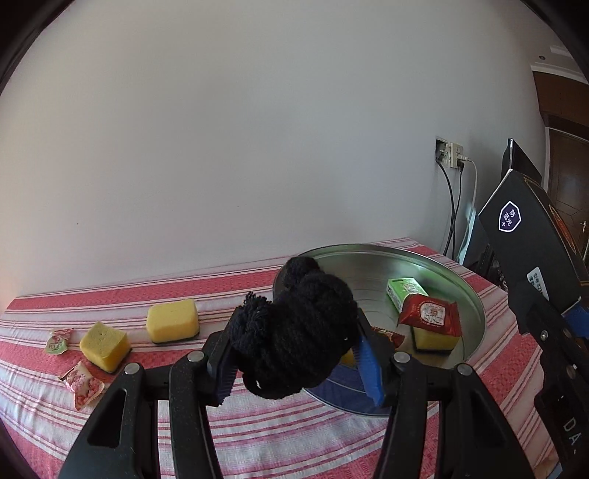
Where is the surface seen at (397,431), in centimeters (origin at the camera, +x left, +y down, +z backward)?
(-2.6, 4.6, -4.1)

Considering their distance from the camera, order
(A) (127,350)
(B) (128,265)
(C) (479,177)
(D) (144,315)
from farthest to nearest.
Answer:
(C) (479,177) → (B) (128,265) → (D) (144,315) → (A) (127,350)

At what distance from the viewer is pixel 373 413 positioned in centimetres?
15.2

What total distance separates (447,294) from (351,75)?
45.9 cm

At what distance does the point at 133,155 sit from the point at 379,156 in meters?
0.505

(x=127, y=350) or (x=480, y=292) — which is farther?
(x=480, y=292)

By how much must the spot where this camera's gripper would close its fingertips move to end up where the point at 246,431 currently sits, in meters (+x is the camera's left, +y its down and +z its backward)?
(0.043, 0.117, -0.015)

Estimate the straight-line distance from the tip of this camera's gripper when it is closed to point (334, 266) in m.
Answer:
0.228

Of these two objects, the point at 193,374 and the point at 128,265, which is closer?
the point at 193,374

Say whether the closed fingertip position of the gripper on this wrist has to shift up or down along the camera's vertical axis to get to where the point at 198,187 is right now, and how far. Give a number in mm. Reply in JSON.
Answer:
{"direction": "up", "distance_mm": 149}

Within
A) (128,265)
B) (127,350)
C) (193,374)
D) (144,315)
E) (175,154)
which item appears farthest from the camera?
(128,265)

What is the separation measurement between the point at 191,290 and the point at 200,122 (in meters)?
0.283

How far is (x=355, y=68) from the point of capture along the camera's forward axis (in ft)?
1.168

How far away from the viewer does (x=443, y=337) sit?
19.1 centimetres

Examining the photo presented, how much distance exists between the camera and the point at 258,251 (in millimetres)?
446

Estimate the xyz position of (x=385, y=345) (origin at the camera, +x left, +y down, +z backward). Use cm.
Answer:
(-3.5, 3.6, -8.0)

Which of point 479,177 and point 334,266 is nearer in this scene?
point 334,266

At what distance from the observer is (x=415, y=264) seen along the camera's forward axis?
0.333m

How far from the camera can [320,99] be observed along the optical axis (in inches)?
14.40

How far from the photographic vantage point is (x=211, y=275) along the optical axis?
1.281ft

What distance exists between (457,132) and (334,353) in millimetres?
817

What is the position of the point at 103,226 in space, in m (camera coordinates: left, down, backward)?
(0.357, -0.051, -0.303)

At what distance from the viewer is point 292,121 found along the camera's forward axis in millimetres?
368

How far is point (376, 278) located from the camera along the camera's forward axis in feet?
1.187

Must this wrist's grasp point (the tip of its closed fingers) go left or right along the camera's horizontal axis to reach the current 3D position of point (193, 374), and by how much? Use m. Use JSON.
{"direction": "left", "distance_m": 0.034}

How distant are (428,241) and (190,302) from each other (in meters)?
0.689

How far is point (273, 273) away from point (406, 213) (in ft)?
1.321
